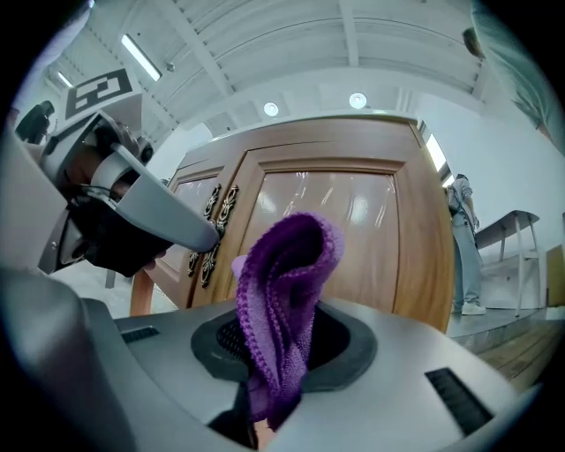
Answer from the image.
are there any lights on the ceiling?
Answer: yes, there are several bright lights up on the ceiling.
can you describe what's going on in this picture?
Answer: a wide fisheye view shows a gripper holding a folded purple cloth in front of a wooden cabinet with ornate dark handles. another white and black gripper device is on the left, near the cabinet handles. behind it is a big white room with a high ceiling, and someone is standing near a table on the right.
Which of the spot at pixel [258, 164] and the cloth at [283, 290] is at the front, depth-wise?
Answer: the cloth at [283, 290]
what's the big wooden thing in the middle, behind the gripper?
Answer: it's a wooden cabinet with paneled doors.
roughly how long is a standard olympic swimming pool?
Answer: 50 meters
